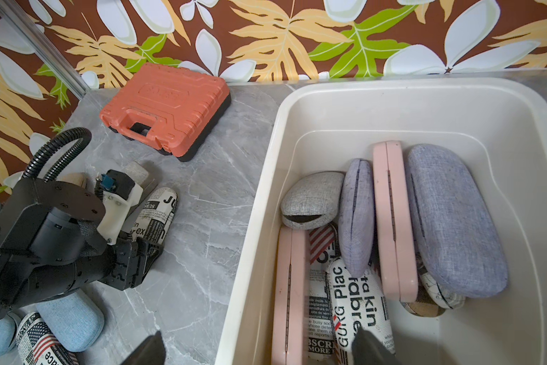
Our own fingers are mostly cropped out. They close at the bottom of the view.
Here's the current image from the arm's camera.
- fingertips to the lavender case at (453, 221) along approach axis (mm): 126
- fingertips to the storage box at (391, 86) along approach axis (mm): 210
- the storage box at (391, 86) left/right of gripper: right
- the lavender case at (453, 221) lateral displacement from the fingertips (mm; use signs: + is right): 179
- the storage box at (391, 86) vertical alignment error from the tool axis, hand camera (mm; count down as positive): -86
